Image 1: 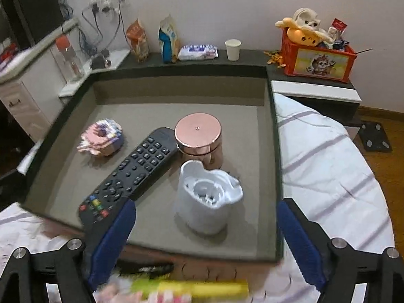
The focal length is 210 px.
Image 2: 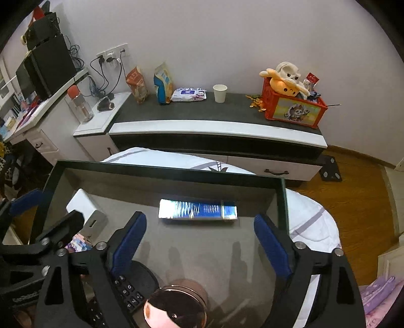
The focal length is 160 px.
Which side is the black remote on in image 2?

Left

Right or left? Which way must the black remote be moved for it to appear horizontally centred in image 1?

Right

